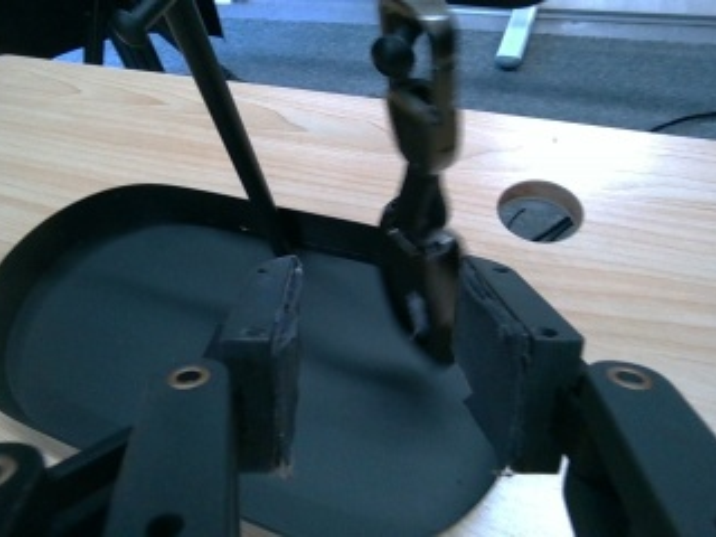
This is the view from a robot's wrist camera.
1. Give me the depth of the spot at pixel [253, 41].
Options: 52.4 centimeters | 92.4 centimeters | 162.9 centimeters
162.9 centimeters
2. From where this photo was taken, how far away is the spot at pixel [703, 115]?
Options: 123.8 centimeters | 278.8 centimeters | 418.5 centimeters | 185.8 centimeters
123.8 centimeters
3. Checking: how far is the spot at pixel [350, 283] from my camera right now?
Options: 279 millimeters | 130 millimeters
279 millimeters
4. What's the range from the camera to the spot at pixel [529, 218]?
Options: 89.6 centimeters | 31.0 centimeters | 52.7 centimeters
31.0 centimeters
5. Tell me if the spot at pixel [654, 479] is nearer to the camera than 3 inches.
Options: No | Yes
Yes
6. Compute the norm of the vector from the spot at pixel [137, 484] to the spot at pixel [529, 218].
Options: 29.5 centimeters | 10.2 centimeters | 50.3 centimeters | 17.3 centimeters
29.5 centimeters
